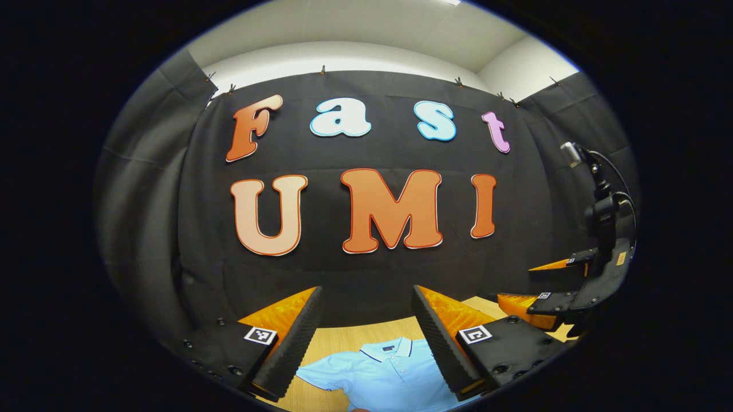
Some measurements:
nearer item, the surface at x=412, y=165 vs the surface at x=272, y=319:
The surface at x=272, y=319
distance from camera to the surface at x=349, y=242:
599 mm
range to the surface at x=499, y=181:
665 mm
